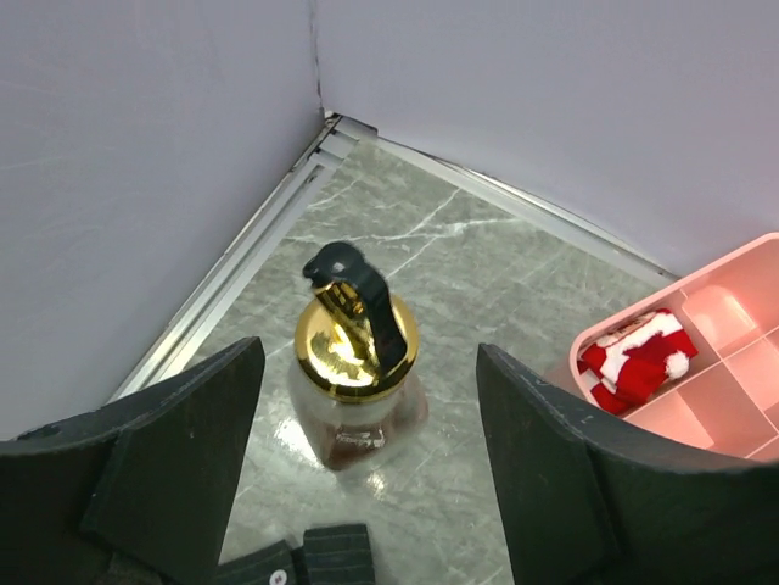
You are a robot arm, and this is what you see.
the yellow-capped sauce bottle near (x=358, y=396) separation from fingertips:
2 centimetres
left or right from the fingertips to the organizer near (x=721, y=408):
Right
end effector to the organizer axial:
9 centimetres
